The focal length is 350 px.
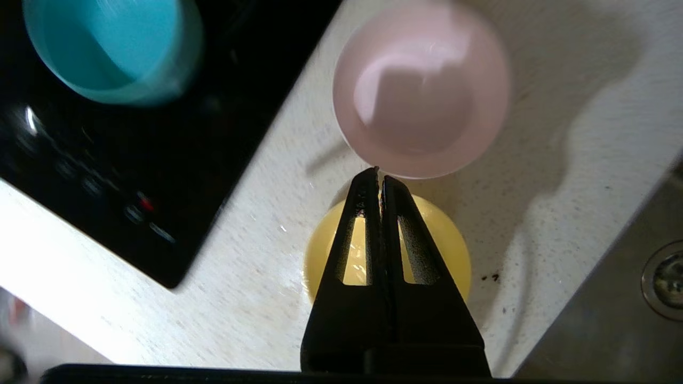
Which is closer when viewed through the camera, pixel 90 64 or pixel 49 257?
pixel 90 64

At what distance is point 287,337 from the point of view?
1.022 ft

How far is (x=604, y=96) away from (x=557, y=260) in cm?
13.6

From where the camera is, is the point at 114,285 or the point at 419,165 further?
the point at 114,285

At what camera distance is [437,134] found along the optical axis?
283 millimetres

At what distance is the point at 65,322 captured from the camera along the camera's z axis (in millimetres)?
337

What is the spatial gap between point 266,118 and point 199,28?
0.271 ft

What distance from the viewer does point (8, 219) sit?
12.92 inches

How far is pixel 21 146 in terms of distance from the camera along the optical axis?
12.37 inches

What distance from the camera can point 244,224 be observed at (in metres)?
0.307

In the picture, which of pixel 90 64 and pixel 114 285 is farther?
pixel 114 285

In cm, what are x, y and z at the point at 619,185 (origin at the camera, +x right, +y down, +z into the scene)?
(22.3, -1.0, 27.8)

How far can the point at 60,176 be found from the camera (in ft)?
1.031

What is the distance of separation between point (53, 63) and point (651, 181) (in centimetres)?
46.2

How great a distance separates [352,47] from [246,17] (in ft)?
0.332

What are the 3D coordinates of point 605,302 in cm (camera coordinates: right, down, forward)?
(38.9, 15.4, 51.0)

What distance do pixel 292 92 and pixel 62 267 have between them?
27.8cm

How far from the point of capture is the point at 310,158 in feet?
0.967

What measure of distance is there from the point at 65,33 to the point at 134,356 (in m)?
0.288

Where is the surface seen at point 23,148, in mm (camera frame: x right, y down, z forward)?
(-293, -46, 314)

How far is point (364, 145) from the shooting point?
26.5 centimetres
